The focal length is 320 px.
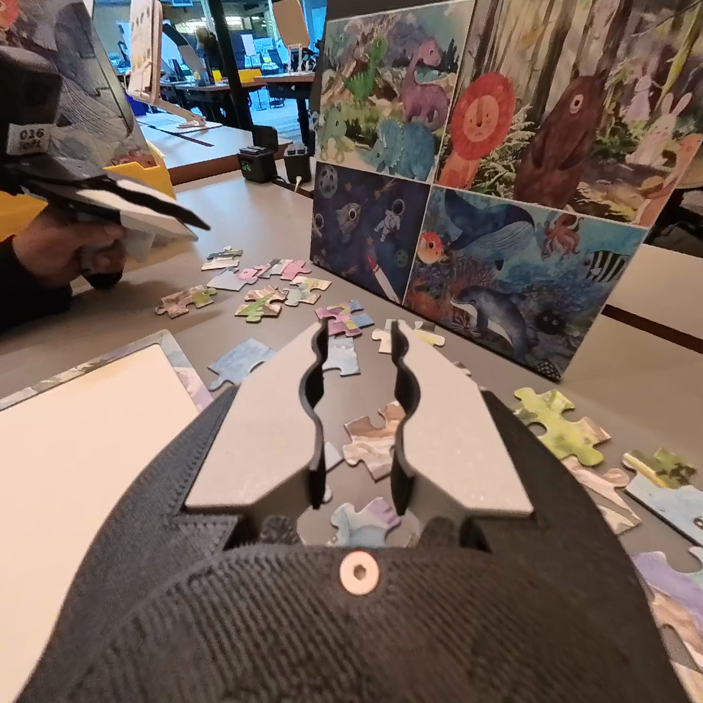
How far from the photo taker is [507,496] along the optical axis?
64 mm

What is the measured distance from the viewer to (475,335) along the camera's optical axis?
0.272 metres

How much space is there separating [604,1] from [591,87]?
38 mm

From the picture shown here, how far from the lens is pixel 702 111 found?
0.151 meters

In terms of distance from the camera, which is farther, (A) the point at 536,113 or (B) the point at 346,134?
(B) the point at 346,134

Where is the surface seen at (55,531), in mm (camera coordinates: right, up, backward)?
(-170, -104, -190)

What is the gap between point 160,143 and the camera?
93.8cm

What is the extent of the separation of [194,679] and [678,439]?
276 millimetres

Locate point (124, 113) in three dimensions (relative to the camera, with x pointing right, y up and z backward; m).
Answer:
(-0.306, 0.323, -0.447)

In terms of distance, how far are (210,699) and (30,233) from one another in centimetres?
43.1

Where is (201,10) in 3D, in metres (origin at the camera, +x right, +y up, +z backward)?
(-2.125, 4.883, -4.672)

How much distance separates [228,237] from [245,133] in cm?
71.8

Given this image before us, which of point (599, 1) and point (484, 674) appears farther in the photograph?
point (599, 1)

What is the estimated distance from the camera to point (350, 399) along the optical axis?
24.2 centimetres

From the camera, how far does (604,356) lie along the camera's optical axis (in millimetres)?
252

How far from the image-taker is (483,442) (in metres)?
0.076

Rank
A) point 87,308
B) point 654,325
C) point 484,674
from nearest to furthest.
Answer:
point 484,674, point 654,325, point 87,308

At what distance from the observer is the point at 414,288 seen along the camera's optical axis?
1.001 feet

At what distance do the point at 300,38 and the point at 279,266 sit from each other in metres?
2.760

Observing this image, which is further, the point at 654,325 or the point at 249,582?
the point at 654,325

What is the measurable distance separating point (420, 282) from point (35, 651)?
0.325 metres

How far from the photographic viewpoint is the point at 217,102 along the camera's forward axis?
3.862m

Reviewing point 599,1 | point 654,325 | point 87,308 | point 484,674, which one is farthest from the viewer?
point 87,308
